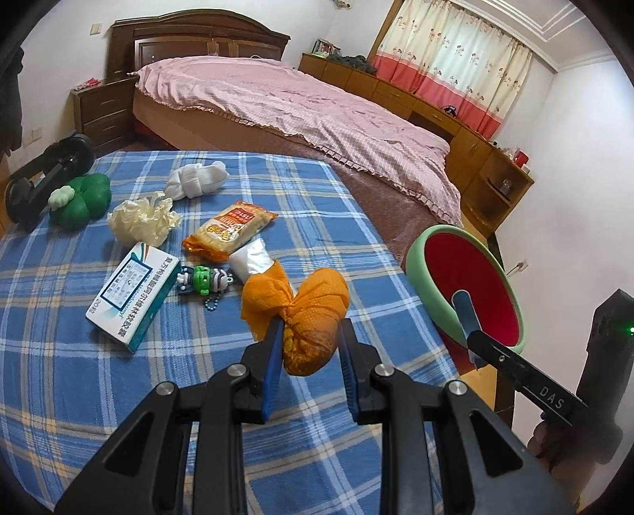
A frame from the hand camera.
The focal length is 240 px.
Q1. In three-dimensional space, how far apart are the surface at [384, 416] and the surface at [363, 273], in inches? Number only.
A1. 8.5

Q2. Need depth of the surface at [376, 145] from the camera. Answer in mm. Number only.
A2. 766

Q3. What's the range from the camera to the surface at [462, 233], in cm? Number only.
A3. 37.8

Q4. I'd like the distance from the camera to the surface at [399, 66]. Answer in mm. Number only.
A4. 2201

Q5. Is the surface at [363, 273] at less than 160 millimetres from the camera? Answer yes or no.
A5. No.

